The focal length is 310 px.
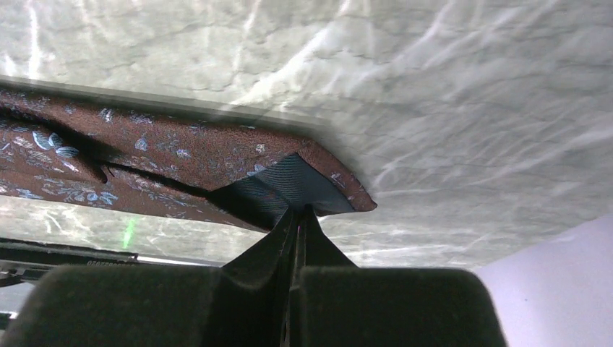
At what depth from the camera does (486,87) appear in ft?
0.273

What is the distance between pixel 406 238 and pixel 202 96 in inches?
5.28

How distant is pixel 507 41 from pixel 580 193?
9.2 centimetres

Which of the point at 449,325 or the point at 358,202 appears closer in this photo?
the point at 449,325

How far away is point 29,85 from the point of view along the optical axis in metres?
0.093

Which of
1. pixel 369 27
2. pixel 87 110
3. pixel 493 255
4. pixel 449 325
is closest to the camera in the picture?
pixel 449 325

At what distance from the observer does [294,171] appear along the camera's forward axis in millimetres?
114

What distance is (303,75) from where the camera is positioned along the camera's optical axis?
0.275 ft

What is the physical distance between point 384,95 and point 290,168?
0.042 metres

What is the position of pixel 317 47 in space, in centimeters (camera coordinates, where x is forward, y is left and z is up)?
(7.6, -0.1, 3.0)

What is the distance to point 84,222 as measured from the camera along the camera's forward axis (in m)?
0.185

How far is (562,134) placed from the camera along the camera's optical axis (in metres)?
0.097

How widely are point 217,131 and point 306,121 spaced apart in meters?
0.029

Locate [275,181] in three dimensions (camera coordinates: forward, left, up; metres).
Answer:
(0.121, 0.014, -0.004)

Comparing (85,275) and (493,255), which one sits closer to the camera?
(85,275)

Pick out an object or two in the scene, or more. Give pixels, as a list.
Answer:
- tie [181,148]

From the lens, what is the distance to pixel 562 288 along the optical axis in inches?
7.38

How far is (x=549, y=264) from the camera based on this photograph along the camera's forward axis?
19.4 cm
